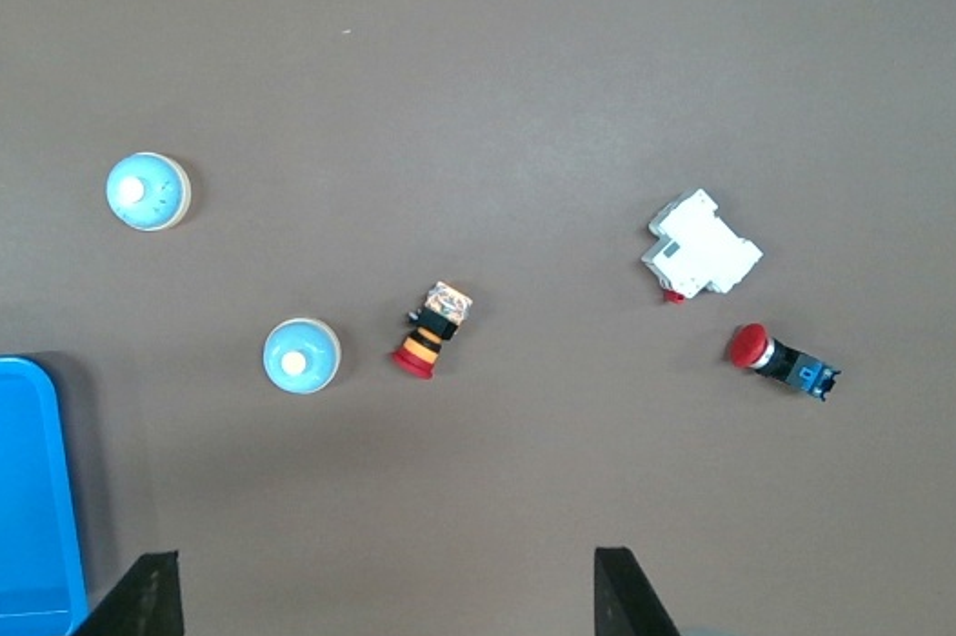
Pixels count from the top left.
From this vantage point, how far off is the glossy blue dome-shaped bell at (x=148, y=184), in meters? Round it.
It's about 0.55 m away.
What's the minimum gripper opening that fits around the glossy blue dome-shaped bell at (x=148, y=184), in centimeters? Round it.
Close to 6 cm.
